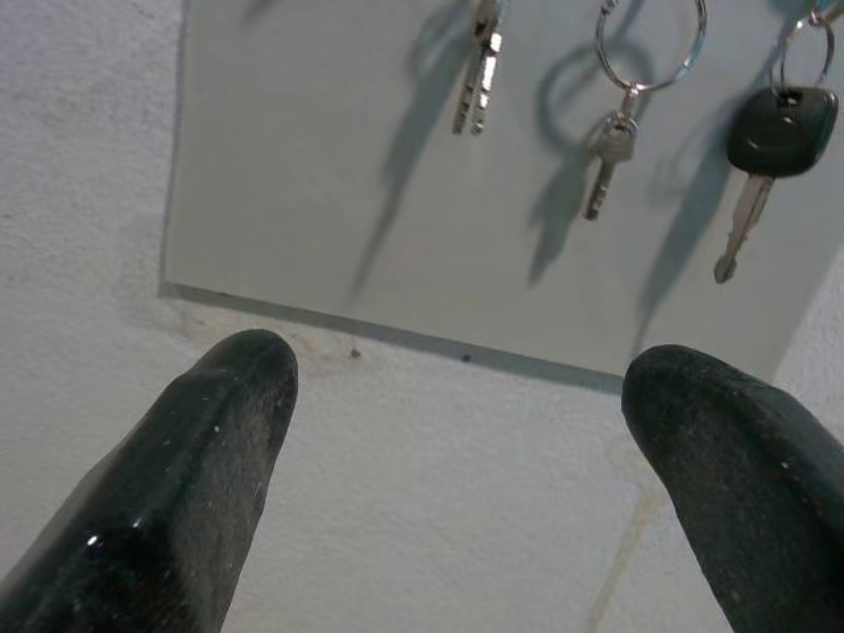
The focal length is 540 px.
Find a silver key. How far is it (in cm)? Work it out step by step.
Position in the image: (757, 190)
Edges: (721, 282), (762, 175)
Apparent size = √((762 - 721)² + (282 - 175)²) = 115 px
Real size ≈ 4.9 cm
Distance = focal length · real size / apparent size = 540 · 4.9 / 115 = 23.0 cm
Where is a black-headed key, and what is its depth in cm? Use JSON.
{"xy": [781, 132], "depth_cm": 21.4}
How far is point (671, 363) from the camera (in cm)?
9.1
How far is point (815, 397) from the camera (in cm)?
27.4
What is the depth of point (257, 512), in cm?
8.7
